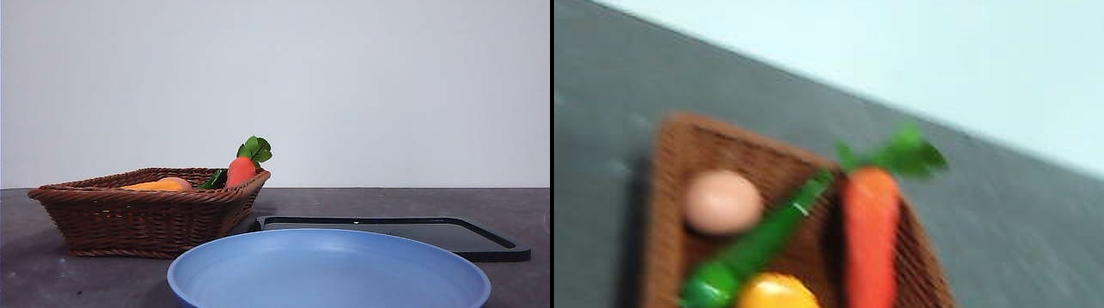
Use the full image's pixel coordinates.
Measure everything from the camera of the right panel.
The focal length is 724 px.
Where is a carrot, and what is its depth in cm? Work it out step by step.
Location: (869, 259)
Edges: (844, 267), (895, 267)
Apparent span = 895 - 844 = 51 px
Real span ~ 3.4 cm
Depth = focal length * real span / apparent span = 724 * 3.4 / 51 = 48.3 cm
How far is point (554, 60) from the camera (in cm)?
59.7
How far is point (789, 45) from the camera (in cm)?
80.3
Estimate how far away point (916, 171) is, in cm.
53.1
